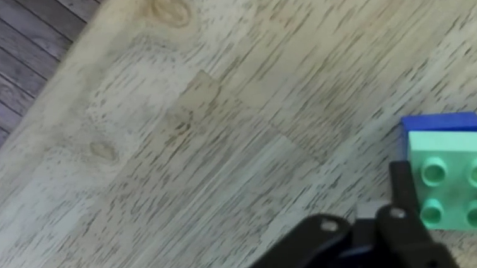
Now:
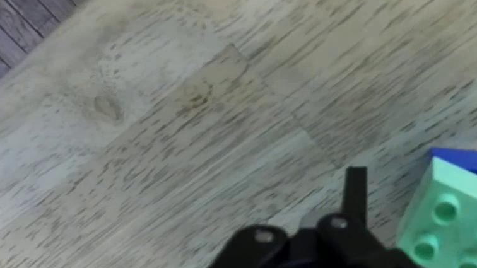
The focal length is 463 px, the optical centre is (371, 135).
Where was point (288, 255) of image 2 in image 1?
on the gripper
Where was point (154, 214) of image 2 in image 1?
[165, 239]
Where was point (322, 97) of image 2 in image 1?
[293, 102]
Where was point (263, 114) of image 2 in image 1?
[243, 128]
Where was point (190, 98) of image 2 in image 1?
[175, 127]
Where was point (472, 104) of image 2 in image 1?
[432, 81]
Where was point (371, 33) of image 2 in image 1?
[325, 34]
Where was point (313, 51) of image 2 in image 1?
[276, 62]
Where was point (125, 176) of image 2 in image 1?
[132, 210]
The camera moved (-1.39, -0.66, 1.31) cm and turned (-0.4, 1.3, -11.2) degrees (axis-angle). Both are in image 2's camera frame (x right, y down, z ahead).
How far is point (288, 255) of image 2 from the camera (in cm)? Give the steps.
Same point in image 1: it moves with the camera, so can't triangulate
Estimated depth ≈ 11.6 cm
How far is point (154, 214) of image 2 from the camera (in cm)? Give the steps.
Same point in image 1: (165, 239)
Lens distortion: small
Without the rotation = (165, 239) rotated by (0.4, -1.3, 11.2) degrees = (136, 193)
Parallax in y = 193 - 214 = -21 px
Pixels from centre = 193 - 135 = 58 px
Depth = (focal length × move down - pixels from centre × move ahead) / parallax = (463 × (-0.66) - 58 × 1.31) / (-21) = (-305.58 - 75.98) / (-21) = -381.56 / (-21) = 18.2 cm
